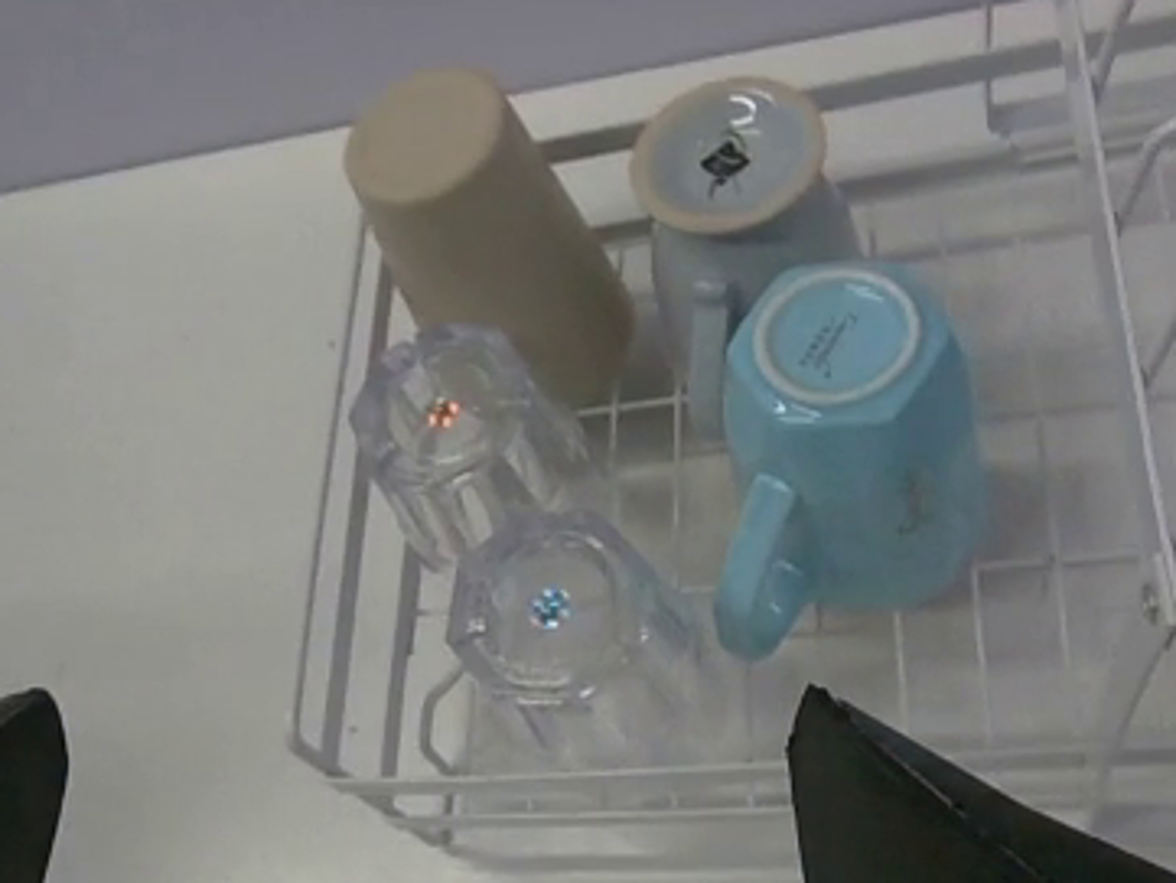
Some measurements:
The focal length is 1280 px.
1. Estimate the physical length of the tan paper cup at pixel (483, 229) from the picture.
6 inches
2. From the tan paper cup at pixel (483, 229), how far is the light blue handled mug at pixel (864, 431)?
6 inches
3. What's the minimum gripper opening that fits around the tan paper cup at pixel (483, 229)?
3 inches
4. From where the camera stands, is the small light blue cup at pixel (741, 203) or the light blue handled mug at pixel (864, 431) closer?
The light blue handled mug
